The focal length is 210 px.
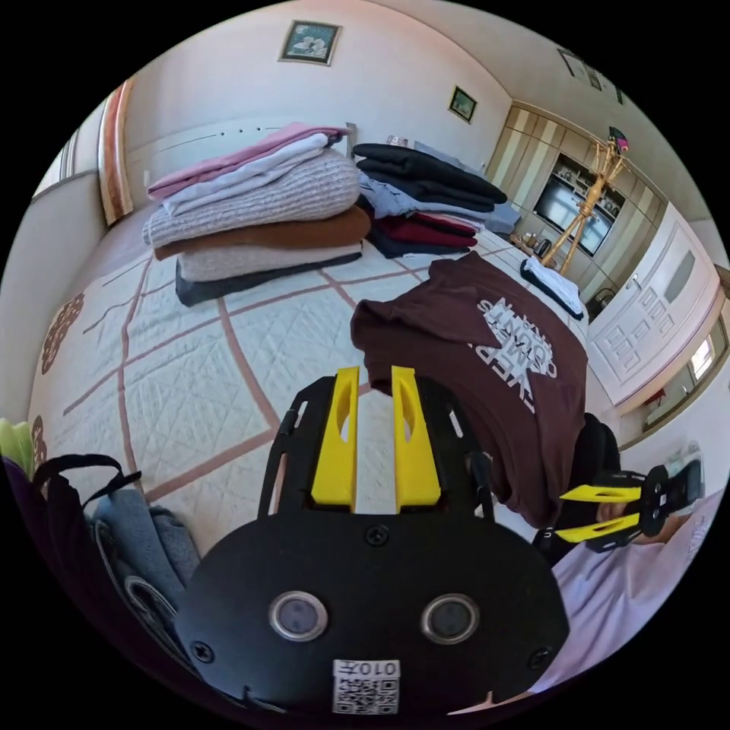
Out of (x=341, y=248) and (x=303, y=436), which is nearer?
(x=303, y=436)

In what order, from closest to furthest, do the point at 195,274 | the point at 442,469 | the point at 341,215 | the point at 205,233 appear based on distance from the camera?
the point at 442,469 → the point at 205,233 → the point at 195,274 → the point at 341,215

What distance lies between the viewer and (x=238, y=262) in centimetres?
25.4

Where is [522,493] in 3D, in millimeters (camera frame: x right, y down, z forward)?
(188, 146, 192)

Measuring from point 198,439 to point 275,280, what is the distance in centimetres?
27.4

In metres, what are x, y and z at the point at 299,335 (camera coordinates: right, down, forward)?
(-0.090, -0.049, 0.269)

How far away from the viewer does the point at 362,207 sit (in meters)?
0.42

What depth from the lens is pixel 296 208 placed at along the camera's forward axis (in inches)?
9.25

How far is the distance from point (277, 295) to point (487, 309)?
0.40 m

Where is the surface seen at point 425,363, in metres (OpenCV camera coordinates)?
(0.076, -0.012, 0.275)

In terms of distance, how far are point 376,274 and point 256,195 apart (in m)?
0.25

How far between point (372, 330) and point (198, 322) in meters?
0.26

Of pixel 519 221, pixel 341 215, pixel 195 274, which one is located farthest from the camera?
pixel 519 221

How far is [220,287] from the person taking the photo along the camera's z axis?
10.60 inches

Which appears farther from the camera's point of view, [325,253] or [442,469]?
[325,253]

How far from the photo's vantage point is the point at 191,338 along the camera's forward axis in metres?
0.23

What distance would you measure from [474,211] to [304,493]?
2.023ft

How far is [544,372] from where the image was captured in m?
0.32

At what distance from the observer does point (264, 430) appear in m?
0.20

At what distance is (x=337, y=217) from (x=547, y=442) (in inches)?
19.21

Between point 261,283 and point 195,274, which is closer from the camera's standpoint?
point 195,274

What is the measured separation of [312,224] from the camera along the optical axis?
0.28m

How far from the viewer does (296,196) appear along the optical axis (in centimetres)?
22.1
